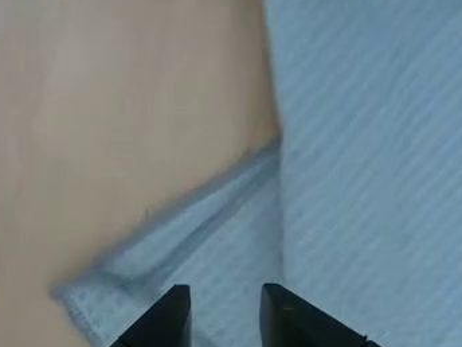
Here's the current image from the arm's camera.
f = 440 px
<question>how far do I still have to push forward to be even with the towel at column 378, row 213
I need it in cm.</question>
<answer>approx. 9.2cm</answer>
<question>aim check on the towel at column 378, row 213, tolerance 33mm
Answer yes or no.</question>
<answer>no</answer>
